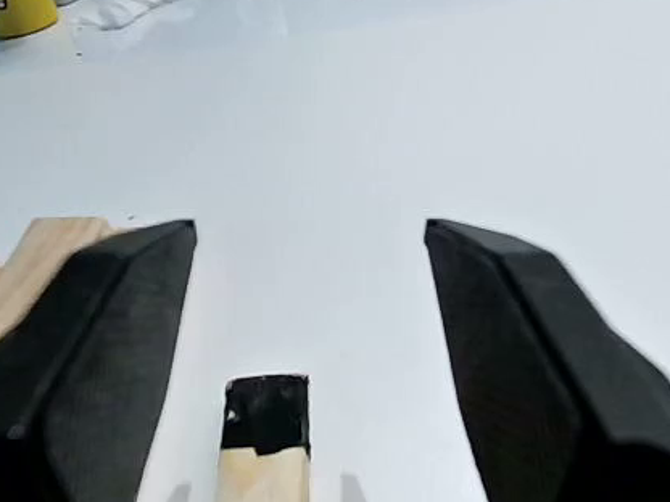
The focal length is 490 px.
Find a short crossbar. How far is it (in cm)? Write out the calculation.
Pixel: (261, 493)
Opposite edges: (218, 477), (308, 477)
Size in pixels = 308 - 218 = 90 px
Actual size ≈ 2.3 cm
Depth = focal length · actual size / size in pixels = 490 · 2.3 / 90 = 12.5 cm
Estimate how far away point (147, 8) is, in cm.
49.6
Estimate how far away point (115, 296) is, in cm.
6.7
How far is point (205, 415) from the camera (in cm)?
15.6
